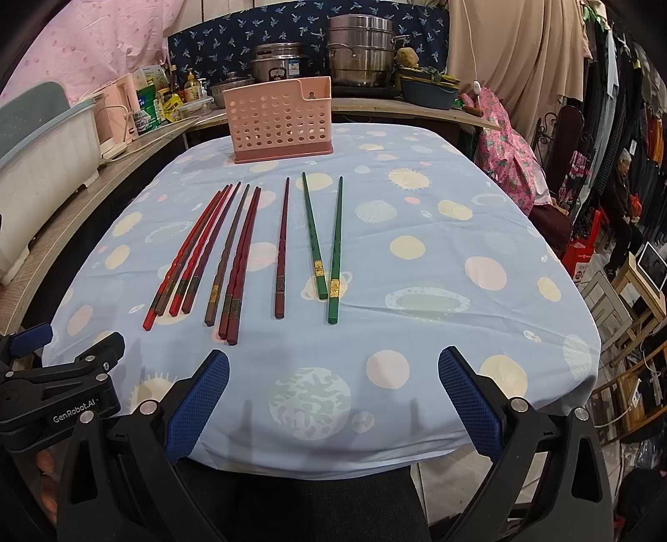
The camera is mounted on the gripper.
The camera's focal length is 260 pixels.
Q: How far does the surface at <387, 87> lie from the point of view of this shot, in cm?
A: 79.7
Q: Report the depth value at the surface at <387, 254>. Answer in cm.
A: 24.3
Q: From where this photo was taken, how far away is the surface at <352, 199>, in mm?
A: 312
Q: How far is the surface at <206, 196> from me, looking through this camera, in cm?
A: 34.2
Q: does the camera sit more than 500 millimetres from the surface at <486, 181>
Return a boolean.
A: false
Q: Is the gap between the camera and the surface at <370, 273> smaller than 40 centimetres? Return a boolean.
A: true
